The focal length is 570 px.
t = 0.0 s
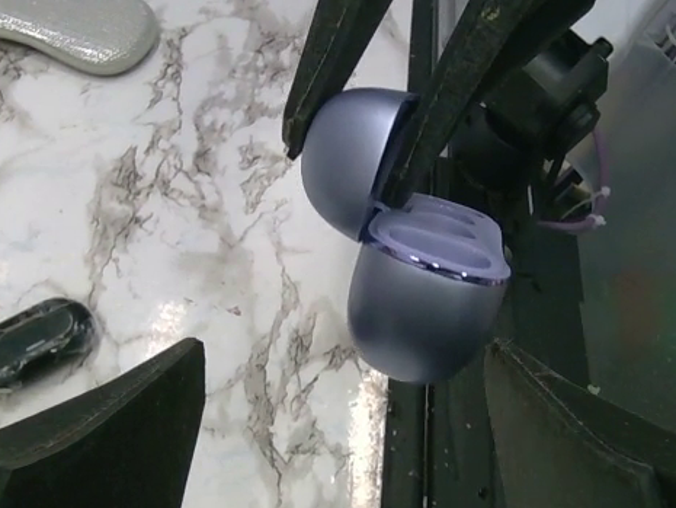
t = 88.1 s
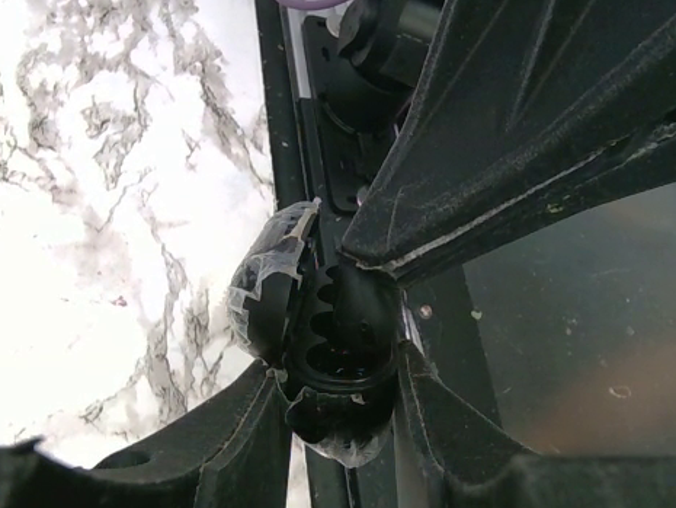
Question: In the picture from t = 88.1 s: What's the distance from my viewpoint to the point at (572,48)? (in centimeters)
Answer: The point at (572,48) sits about 9.6 centimetres away.

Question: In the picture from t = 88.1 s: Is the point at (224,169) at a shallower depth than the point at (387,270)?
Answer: No.

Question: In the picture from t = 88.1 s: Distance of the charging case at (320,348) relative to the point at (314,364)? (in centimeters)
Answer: Roughly 0.4 centimetres in a straight line.

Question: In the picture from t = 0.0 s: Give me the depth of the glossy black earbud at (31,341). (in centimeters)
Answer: Maybe 32.1 centimetres.

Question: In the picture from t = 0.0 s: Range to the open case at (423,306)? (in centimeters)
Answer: Approximately 9.3 centimetres.

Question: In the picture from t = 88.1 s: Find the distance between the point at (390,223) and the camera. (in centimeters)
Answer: It's about 10.4 centimetres away.

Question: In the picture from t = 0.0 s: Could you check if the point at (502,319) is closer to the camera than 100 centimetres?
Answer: Yes.

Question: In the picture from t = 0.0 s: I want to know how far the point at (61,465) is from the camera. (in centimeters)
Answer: Maybe 7.8 centimetres.

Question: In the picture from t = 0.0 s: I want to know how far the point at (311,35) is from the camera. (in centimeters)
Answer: Its depth is about 10.5 centimetres.

